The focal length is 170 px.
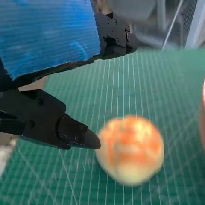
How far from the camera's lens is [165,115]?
25.2cm

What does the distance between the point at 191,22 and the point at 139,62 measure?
1.129 metres

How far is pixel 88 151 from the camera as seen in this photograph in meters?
0.224

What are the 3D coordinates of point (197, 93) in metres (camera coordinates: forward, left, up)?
(0.275, -0.158, 0.015)

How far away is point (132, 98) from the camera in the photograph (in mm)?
283

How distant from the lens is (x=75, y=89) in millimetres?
315

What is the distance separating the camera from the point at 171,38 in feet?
4.377

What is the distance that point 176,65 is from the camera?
33.2cm

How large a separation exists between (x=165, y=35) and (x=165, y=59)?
3.619 feet

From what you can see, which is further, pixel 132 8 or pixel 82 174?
pixel 132 8

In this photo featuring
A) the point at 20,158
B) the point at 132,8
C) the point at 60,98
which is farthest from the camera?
the point at 132,8

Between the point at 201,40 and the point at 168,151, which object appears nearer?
the point at 168,151

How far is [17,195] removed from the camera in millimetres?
192

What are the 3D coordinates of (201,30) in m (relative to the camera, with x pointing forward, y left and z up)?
(1.263, -0.753, 0.554)

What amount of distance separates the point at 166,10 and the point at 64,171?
1315 mm

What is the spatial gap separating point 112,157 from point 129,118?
50 mm

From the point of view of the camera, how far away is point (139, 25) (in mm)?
1302
